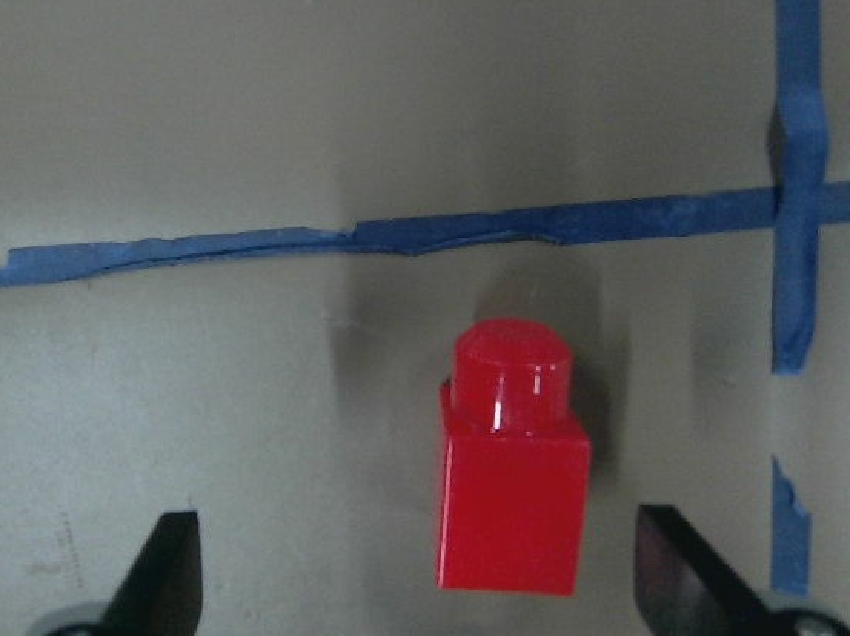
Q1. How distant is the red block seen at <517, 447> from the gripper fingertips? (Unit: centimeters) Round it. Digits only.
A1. 3

